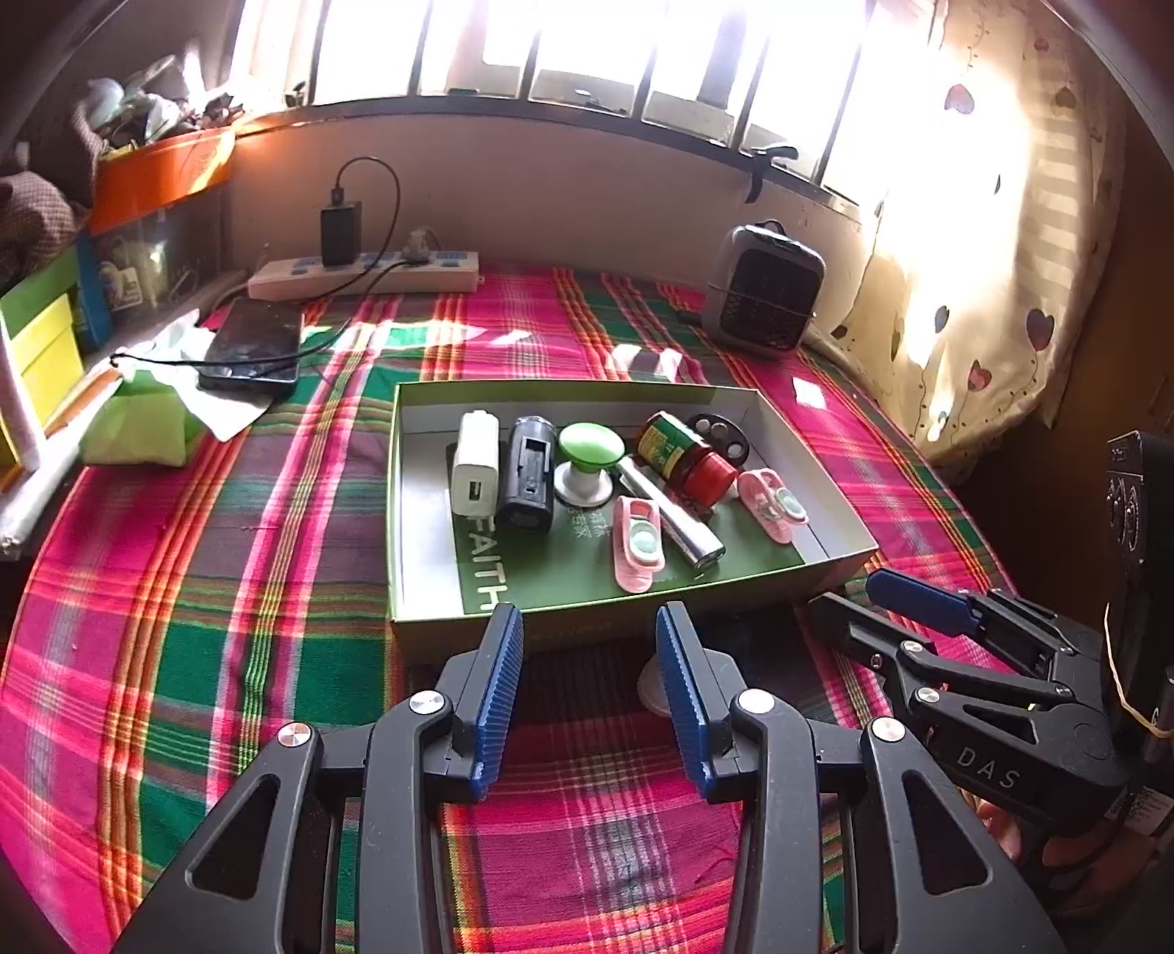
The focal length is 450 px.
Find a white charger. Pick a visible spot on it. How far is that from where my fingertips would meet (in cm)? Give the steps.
Where the fingertips would meet: pixel (584, 616), depth ≈ 13.1 cm
White charger: pixel (475, 461), depth ≈ 19.6 cm
Ahead = object depth − fingertip depth = 19.6 − 13.1 = 6.5 cm
Right of the fingertips ≈ -4.9 cm
Down from the fingertips ≈ -5.1 cm
Distance = √(ahead² + right² + down²) = √(6.5² + (-4.9)² + (-5.1)²) = 9.6 cm
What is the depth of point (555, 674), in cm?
17.2
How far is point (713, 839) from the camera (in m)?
0.131
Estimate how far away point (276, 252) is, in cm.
43.6
